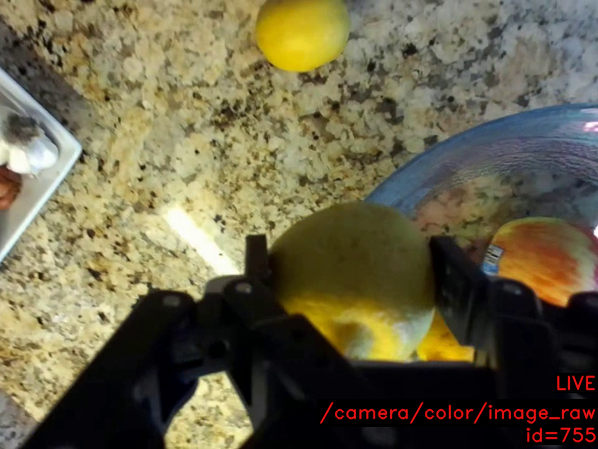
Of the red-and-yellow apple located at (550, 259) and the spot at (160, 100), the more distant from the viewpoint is the spot at (160, 100).
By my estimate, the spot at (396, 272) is 15.0 cm from the camera.
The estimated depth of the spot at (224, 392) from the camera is 43.3 cm.
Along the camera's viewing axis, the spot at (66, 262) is 41.0 cm out.
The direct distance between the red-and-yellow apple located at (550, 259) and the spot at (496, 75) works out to 13.6 cm.
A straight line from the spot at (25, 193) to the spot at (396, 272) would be 34.4 cm long.
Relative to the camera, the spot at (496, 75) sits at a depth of 33.5 cm.
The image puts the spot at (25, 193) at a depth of 37.0 cm.
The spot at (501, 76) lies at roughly 33.5 cm from the camera.
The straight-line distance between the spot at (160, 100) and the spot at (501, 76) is 25.6 cm.
